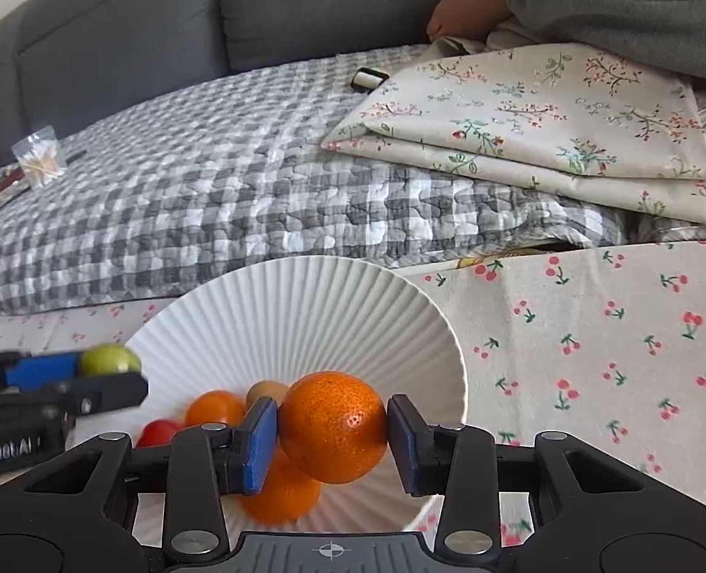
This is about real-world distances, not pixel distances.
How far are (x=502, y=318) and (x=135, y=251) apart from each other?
0.305 meters

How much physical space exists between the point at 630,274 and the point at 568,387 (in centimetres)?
8.4

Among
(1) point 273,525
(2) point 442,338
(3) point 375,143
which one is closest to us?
(1) point 273,525

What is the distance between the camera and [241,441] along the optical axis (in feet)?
0.322

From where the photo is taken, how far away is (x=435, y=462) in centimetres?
9.3

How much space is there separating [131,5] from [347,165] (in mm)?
758

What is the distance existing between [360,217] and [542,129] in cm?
16.1

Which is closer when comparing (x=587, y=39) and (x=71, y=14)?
(x=587, y=39)

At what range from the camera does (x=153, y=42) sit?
76.3 centimetres

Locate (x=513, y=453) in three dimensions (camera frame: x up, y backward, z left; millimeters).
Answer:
(-34, -88, -33)

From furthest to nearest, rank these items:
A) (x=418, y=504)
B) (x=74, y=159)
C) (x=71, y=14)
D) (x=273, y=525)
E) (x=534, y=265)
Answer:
(x=71, y=14) > (x=74, y=159) > (x=534, y=265) > (x=273, y=525) > (x=418, y=504)

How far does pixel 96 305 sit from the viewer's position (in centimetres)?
39.2

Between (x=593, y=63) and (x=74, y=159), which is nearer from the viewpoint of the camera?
(x=593, y=63)

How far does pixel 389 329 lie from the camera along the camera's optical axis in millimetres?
249

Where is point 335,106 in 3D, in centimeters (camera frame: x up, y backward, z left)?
(19.7, -48.4, 1.8)

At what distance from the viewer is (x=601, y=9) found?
32.7 centimetres

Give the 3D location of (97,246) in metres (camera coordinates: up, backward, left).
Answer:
(0.039, -0.393, 0.240)

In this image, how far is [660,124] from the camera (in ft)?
0.960

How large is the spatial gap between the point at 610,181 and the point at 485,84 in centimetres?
18.4

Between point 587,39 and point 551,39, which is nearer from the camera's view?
point 587,39

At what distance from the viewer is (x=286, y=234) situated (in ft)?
1.118

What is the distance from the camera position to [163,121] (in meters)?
0.641

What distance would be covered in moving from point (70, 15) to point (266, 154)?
0.844 m
